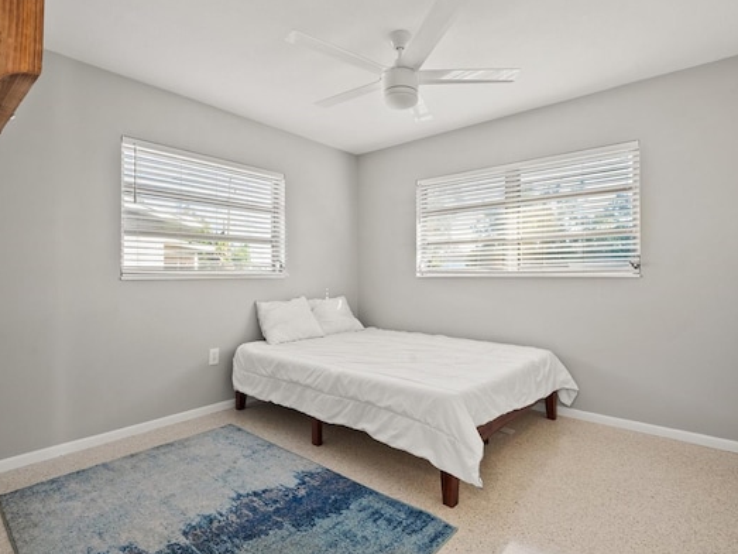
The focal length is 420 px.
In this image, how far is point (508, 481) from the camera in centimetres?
234

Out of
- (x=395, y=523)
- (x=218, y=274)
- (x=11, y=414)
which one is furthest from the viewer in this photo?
(x=218, y=274)

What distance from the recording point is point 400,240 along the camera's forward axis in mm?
4492

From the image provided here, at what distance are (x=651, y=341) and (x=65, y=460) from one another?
394 centimetres

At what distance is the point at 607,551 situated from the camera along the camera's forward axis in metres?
1.73

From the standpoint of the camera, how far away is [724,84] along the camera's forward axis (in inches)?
105

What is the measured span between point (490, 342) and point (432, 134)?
2.09 meters

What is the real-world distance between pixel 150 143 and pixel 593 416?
12.9 feet

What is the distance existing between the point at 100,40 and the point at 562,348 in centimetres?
381

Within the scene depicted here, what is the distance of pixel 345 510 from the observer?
2062 mm

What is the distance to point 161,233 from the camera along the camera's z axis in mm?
3241

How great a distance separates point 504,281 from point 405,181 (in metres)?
1.51

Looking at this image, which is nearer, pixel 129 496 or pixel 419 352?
pixel 129 496

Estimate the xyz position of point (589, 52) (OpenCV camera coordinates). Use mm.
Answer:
(1390, -1412, 2616)

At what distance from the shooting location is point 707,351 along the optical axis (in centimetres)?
274

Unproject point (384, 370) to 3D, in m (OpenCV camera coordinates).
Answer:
(0.10, 0.58, 2.64)

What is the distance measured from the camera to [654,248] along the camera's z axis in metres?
2.93

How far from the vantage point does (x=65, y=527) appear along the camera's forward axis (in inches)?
77.2

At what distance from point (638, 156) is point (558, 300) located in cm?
120

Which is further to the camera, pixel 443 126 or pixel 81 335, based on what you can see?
pixel 443 126

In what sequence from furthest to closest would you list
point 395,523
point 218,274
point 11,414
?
point 218,274, point 11,414, point 395,523

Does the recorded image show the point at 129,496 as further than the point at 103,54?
No

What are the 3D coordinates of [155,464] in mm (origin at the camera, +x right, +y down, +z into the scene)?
(-1280, 1124, 2595)
